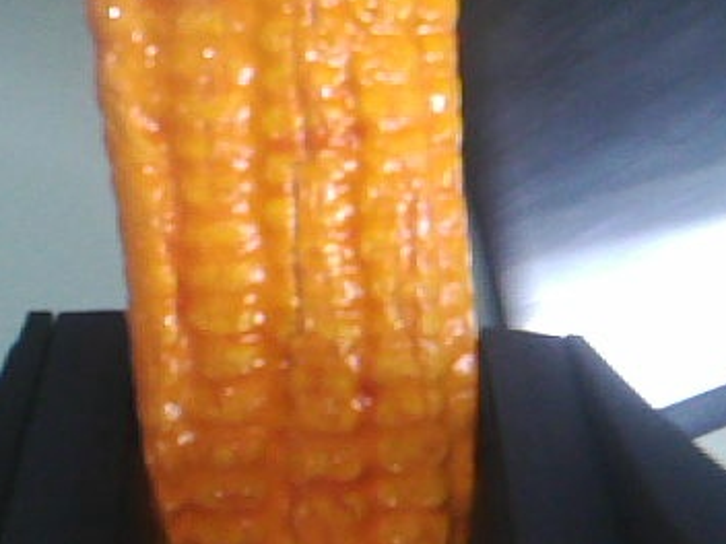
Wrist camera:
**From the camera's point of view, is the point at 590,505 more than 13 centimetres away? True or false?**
False.

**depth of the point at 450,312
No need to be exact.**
10 centimetres.

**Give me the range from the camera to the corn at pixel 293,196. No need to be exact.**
9 centimetres.

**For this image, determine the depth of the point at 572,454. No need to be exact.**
10 centimetres.

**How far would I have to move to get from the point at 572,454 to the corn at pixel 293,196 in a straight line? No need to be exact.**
3 centimetres.

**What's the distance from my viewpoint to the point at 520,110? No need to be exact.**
18 centimetres.

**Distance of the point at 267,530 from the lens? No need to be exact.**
10 centimetres.

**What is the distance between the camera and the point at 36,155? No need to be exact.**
19 centimetres.

